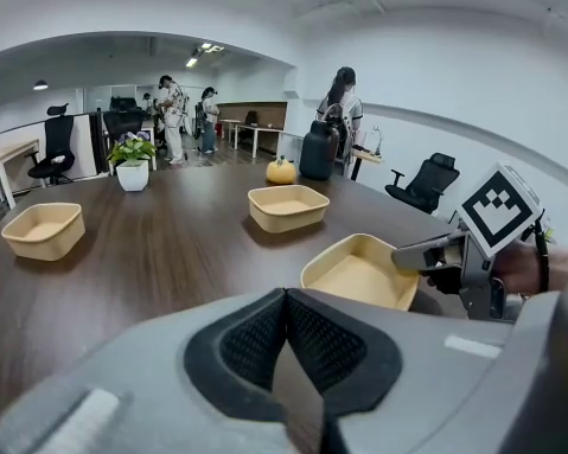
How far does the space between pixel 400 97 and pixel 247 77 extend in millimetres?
4505

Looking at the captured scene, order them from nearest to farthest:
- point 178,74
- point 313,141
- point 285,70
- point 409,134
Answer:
point 313,141
point 409,134
point 285,70
point 178,74

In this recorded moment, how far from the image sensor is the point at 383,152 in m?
2.392

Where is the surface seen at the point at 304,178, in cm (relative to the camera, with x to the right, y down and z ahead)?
(7.7, -18.4, 65.5)

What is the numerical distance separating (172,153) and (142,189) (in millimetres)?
3165

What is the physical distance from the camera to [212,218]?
1.125ft

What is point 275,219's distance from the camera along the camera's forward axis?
31.7 cm

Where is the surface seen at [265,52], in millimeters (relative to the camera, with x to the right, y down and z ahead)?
(-333, -3016, 2245)

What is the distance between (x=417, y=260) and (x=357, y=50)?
3.439 m

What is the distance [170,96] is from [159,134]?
131.0 centimetres

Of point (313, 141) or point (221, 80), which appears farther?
point (221, 80)

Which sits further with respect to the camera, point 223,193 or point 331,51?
point 331,51

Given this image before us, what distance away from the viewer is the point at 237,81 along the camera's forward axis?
4.540m

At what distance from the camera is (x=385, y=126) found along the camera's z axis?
221.3 cm

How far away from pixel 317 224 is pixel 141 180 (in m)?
0.454

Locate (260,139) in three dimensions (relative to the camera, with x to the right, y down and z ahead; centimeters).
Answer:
(-69.8, -255.1, 477.9)

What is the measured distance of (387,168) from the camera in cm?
244.6

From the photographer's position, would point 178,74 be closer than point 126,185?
No

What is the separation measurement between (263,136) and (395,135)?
3536mm

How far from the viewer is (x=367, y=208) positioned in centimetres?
49.8

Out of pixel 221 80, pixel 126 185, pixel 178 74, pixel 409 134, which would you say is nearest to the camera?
pixel 126 185

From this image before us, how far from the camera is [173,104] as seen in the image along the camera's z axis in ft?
7.584

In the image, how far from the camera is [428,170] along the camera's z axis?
184.5 centimetres
